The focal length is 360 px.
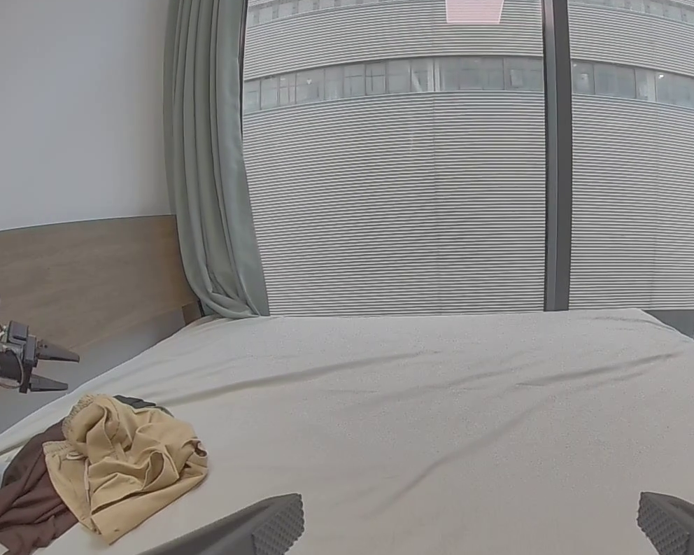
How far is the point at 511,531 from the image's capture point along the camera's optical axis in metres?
0.354

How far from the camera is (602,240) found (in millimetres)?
1232

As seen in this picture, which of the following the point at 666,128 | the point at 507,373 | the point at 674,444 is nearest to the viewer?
the point at 674,444

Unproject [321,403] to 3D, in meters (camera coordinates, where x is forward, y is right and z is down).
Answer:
(0.794, -0.065, 0.274)

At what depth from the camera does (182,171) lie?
62.61 inches

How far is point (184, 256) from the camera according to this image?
5.286ft

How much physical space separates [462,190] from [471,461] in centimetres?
122.0

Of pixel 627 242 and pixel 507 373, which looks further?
pixel 627 242

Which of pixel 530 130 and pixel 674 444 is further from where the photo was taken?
pixel 530 130

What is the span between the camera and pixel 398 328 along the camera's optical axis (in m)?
1.300

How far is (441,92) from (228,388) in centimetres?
136.7

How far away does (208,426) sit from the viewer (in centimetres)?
75.4

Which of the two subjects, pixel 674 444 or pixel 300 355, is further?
pixel 300 355

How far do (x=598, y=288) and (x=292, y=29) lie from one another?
1.804 m

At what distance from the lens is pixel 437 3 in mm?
1393

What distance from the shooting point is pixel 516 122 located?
1383 millimetres

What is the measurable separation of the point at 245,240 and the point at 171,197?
0.392 metres

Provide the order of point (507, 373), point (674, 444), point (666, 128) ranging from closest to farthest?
point (674, 444)
point (507, 373)
point (666, 128)

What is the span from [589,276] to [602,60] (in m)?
0.935

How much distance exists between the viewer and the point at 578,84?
1185 mm

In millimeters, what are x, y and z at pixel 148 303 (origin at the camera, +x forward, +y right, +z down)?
(1443, -797, 86)

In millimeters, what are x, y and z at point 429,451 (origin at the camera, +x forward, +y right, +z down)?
(560, 127, 293)

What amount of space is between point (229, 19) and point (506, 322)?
1.750m
